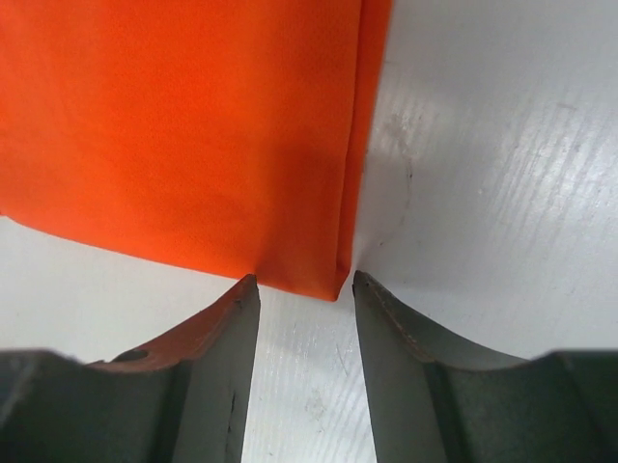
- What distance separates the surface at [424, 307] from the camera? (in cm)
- 14.7 centimetres.
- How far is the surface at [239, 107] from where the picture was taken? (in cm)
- 13.2 centimetres.
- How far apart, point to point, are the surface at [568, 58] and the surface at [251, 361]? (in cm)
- 13.6 centimetres.
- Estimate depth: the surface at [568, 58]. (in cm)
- 11.0 centimetres.
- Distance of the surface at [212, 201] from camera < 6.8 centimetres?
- No.
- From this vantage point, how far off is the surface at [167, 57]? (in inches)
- 5.1 inches.
